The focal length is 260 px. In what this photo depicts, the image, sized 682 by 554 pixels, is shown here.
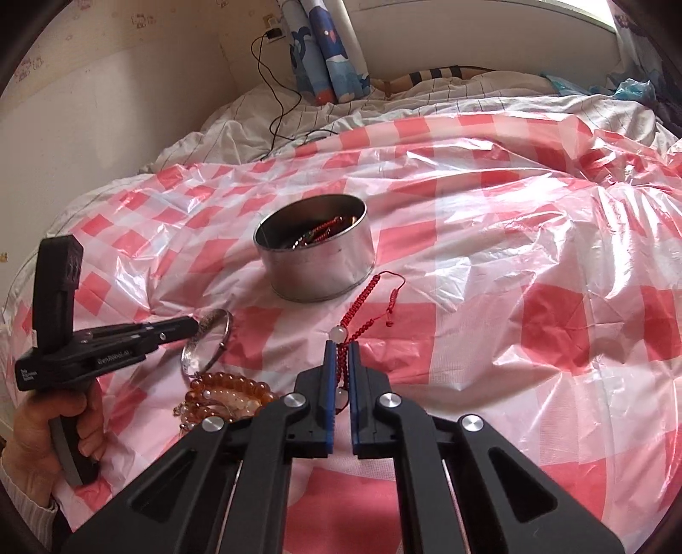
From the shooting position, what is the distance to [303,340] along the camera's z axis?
0.169 meters

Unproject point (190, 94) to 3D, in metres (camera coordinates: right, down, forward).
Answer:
(-0.591, -0.748, 0.686)

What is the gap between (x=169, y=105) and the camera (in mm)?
624

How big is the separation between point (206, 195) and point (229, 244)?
296 millimetres

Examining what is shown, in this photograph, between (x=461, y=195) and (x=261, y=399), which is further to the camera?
(x=461, y=195)

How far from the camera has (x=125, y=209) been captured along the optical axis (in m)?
0.374

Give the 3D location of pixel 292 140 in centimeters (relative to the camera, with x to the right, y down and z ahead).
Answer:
(-13.8, -40.7, 64.5)

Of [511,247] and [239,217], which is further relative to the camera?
[239,217]

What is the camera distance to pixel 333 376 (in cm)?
8.9

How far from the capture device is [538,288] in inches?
4.97

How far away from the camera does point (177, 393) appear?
175 millimetres

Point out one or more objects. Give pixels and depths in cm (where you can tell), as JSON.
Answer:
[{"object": "striped white duvet", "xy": [384, 111], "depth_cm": 62.0}, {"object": "red braided cord bracelet", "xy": [367, 298]}, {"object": "black cable", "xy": [286, 108]}]

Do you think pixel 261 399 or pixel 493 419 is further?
pixel 261 399

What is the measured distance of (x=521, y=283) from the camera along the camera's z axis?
13.3cm

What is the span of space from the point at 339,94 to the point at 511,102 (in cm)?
52.2

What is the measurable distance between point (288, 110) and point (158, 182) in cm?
47.5

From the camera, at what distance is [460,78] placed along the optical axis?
0.620m

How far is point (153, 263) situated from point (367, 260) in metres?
0.351
